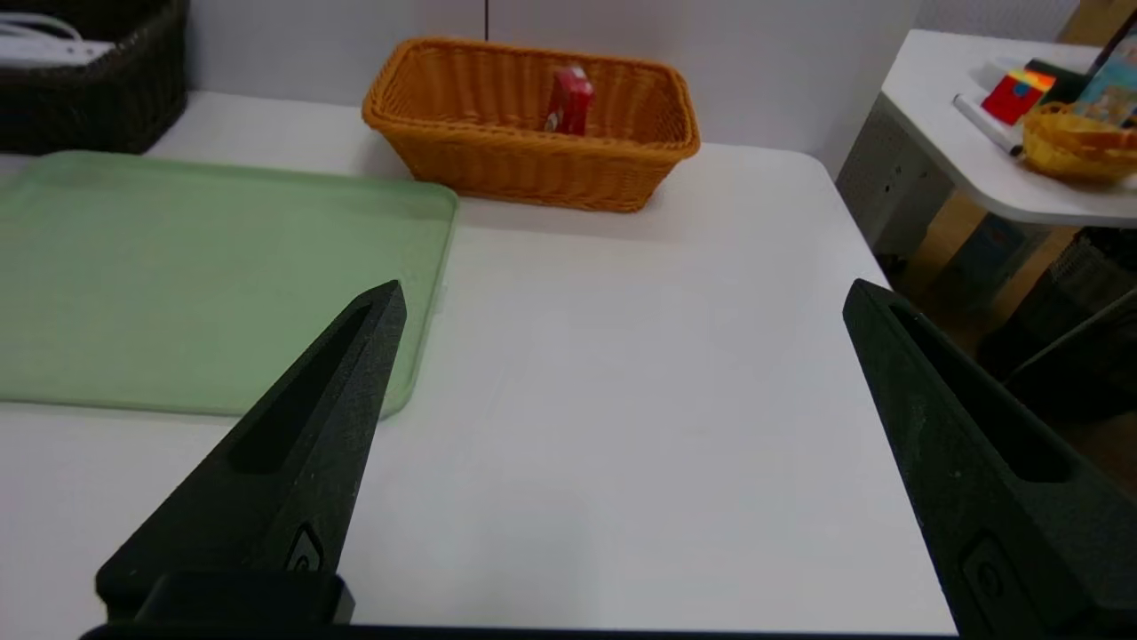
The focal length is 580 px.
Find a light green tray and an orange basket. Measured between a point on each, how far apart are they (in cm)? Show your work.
Light green tray: at (183, 268), depth: about 43.8 cm
Orange basket: at (456, 103), depth: about 62.3 cm
Difference across the image: about 26.0 cm
Depth difference = 62.3 - 43.8 = 18.5 cm
Straight-line distance = sqrt(difference across the image^2 + depth difference^2) = sqrt(26.0^2 + 18.5^2) = 31.9 cm
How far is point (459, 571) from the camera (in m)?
0.31
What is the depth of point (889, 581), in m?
0.33
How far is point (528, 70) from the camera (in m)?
0.61
